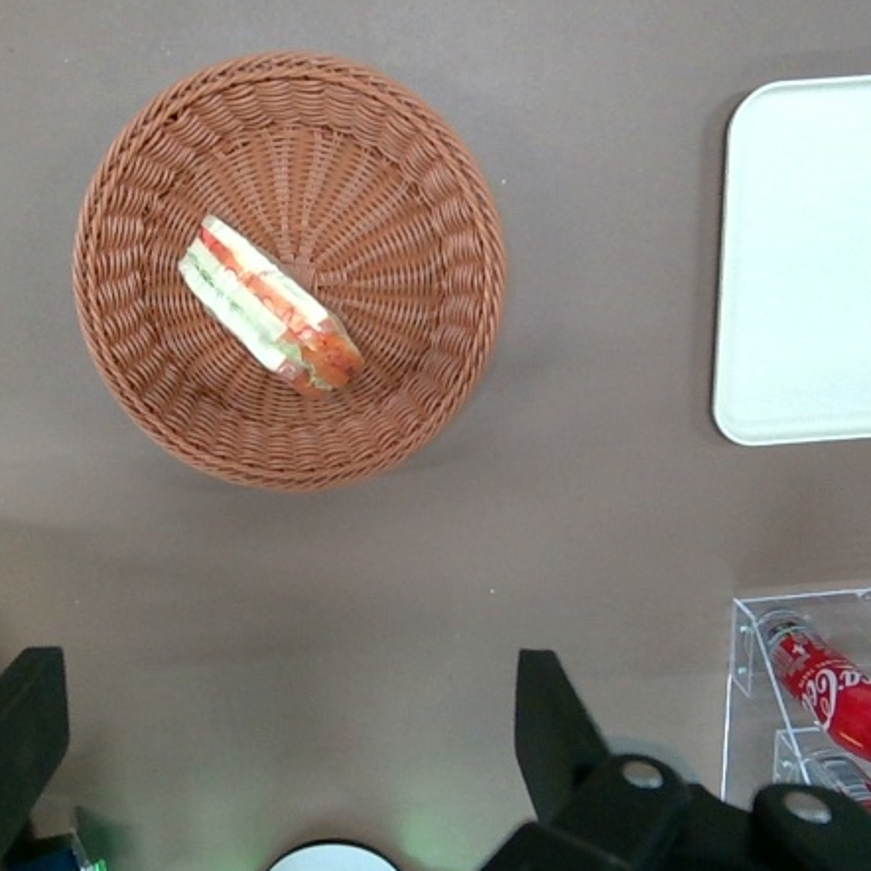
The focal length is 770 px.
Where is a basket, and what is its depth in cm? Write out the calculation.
Position in the image: (316, 154)
Endpoints: (289, 54), (289, 489)
Size in the image = 489 - 54 = 435 px
True size ≈ 29.1 cm
Distance from the camera = focal length × true size / size in the image = 770 × 29.1 / 435 = 51.5 cm
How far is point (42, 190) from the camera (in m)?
0.55
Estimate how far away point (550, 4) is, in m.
0.52
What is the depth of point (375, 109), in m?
0.50
